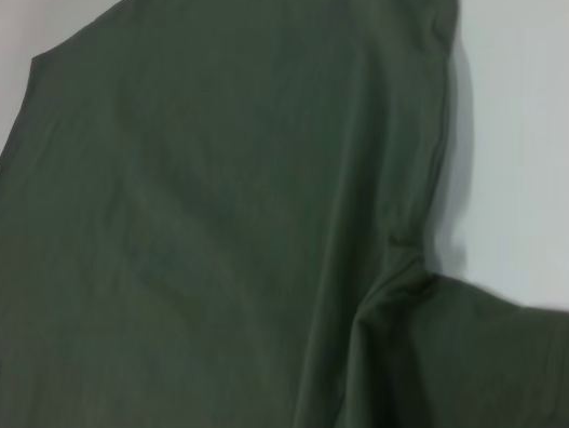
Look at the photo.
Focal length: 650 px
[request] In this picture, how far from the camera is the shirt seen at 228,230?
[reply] 39.1 centimetres.
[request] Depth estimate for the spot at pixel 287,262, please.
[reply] 34.5 centimetres.
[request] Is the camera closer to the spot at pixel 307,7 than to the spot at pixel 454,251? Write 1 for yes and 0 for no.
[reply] 0
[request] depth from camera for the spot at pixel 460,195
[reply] 30.0 centimetres.
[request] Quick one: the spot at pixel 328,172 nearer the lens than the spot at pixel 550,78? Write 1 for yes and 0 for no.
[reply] 0
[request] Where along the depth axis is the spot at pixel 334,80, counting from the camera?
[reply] 39.9 centimetres.
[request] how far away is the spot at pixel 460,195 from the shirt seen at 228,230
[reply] 14.7 centimetres.
